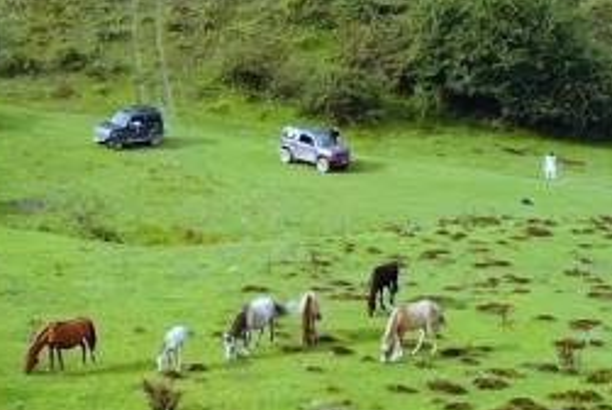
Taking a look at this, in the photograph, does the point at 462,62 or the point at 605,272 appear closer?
the point at 605,272

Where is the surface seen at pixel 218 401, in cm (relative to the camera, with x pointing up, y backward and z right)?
(-412, -2622, -185)

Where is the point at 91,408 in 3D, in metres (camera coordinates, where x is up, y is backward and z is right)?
(-4.25, -25.73, -4.46)

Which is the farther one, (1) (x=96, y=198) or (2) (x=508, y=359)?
(1) (x=96, y=198)

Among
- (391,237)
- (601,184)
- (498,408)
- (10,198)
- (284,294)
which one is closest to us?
(498,408)

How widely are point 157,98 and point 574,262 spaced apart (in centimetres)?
4105

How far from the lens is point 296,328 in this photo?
31827mm

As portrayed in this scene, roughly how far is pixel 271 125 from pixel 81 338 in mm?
47010

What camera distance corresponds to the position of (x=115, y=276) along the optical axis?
37931mm

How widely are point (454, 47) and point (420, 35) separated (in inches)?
133

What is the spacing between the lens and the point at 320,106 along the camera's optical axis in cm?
7458

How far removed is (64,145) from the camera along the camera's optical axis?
6373 cm

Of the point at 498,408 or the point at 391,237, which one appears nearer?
the point at 498,408

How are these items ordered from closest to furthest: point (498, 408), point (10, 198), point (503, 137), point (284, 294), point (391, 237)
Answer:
point (498, 408), point (284, 294), point (391, 237), point (10, 198), point (503, 137)

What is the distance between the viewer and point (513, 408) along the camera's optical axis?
25377mm

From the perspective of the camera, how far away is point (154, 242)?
47622 mm

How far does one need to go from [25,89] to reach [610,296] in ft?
163

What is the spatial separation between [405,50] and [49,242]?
41650mm

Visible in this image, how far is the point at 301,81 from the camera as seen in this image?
252ft

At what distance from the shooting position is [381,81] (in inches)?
3060

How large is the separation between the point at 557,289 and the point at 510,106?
39543 mm

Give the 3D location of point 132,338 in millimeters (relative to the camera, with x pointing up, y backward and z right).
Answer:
(-3357, -31275, -4360)

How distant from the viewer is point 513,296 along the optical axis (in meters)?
35.7
